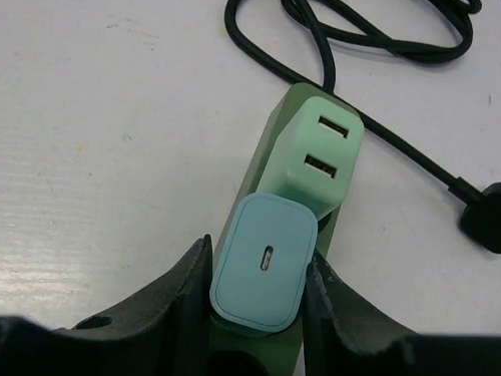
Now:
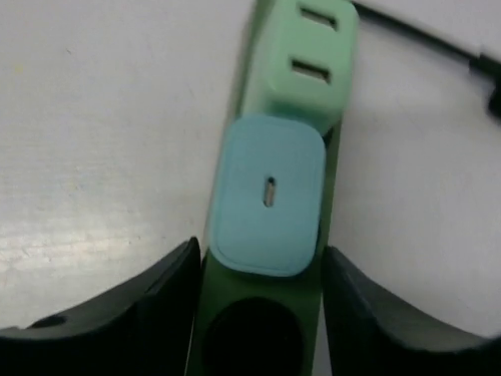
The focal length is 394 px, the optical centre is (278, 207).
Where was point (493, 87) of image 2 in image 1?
[465, 205]
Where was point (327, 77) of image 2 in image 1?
moved
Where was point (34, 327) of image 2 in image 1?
on the gripper
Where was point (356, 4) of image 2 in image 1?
[364, 121]
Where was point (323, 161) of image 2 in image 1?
moved
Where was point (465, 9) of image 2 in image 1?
[447, 136]
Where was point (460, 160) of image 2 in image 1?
[435, 265]
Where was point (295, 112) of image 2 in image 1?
moved
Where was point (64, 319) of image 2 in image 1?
on the gripper
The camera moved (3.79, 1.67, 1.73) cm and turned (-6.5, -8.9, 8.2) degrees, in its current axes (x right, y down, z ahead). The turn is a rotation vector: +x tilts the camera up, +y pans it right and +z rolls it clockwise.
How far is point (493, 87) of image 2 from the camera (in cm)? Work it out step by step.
Match in image 1: (465, 205)
Lens distortion: small
Corrected for the turn = (465, 205) rotated by (6.5, 8.9, -8.2) degrees = (543, 124)
Parallax in x = 543 − 493 = 50 px
Pixels from centre = 543 − 278 = 265 px
Depth = (focal length × move right − pixels from centre × move ahead) / parallax = (394 × 3.79 − 265 × 1.73) / 50 = (1493.26 − 458.45) / 50 = 1034.81 / 50 = 20.7 cm
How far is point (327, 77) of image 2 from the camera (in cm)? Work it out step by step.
Match in image 1: it moved, so can't triangulate
Estimated depth ≈ 10.9 cm
